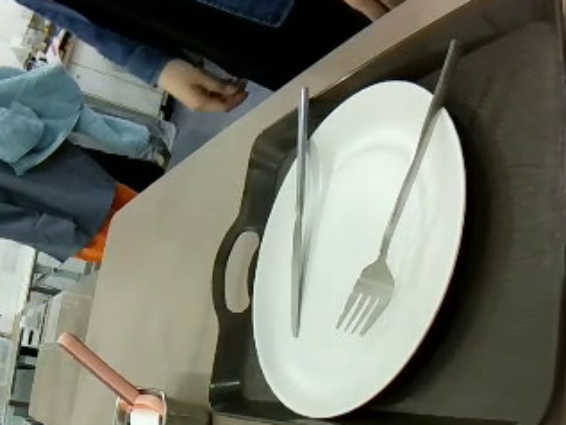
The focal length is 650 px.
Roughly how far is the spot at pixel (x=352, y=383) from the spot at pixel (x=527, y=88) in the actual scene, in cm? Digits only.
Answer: 22.2
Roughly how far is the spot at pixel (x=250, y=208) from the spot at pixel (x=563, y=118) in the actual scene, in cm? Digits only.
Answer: 36.7
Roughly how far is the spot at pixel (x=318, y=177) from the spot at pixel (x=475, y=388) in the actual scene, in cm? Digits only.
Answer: 25.5
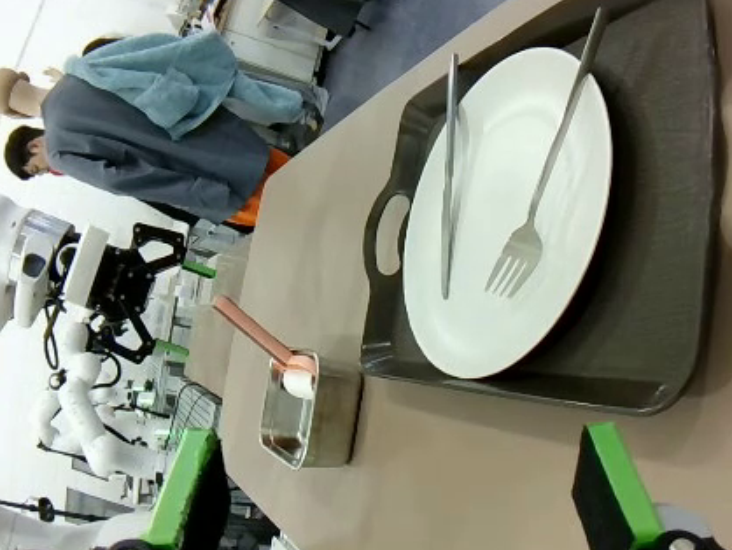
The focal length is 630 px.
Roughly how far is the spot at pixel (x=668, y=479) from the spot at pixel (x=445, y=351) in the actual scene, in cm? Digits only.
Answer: 21.8
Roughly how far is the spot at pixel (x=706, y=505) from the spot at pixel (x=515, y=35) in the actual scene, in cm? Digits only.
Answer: 38.1
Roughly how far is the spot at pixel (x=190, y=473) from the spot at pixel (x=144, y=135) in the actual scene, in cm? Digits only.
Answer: 201.8
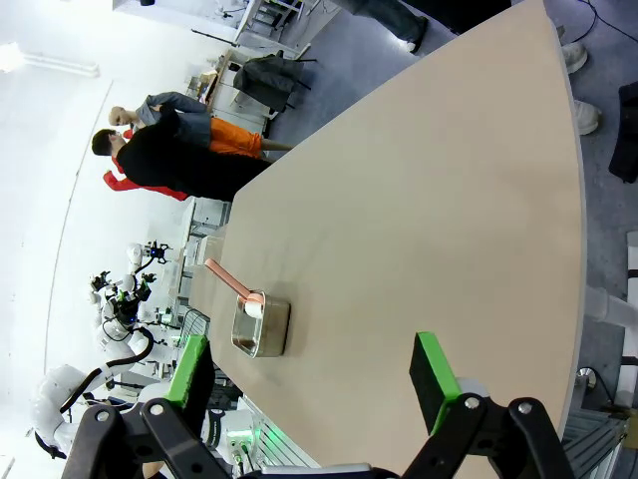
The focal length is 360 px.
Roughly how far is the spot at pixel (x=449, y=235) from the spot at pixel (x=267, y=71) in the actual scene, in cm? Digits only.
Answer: 326.8
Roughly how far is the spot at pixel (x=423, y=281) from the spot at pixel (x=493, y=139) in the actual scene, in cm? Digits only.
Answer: 17.2
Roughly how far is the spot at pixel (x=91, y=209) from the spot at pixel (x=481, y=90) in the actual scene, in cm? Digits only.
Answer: 449.1
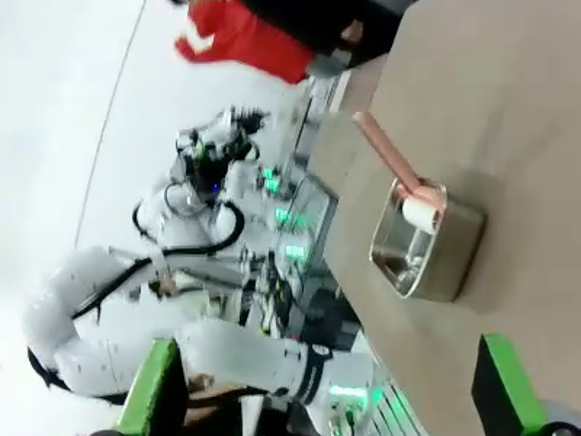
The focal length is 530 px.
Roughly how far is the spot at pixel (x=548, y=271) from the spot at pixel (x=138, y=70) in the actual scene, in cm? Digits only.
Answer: 413.5
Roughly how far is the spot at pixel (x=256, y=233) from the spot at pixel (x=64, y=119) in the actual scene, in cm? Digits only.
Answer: 253.8
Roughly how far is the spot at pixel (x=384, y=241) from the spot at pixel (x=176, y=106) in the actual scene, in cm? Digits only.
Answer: 375.9
